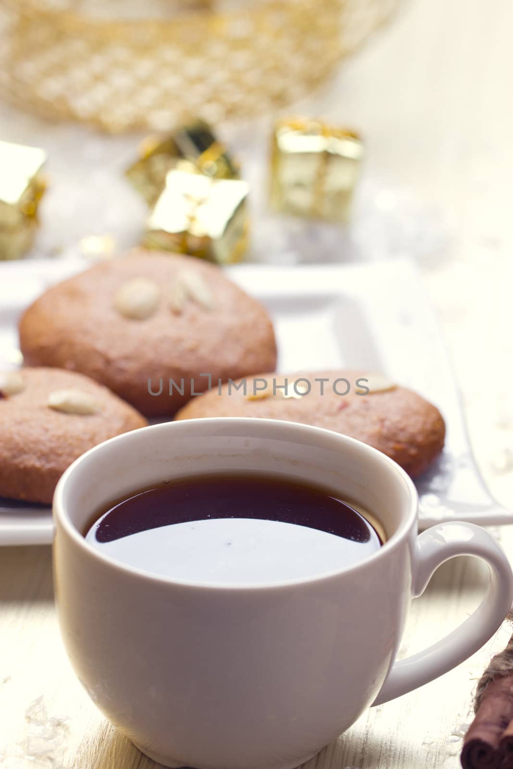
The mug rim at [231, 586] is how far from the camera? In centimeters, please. 26.2 centimeters from the camera.
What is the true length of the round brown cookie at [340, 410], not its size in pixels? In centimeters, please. I'd put the round brown cookie at [340, 410] at 7.1 centimeters.
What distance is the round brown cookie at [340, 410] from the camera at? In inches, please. The depth is 14.9 inches.
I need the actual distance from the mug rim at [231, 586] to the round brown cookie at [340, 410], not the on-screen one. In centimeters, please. The distance is about 12.3 centimeters.
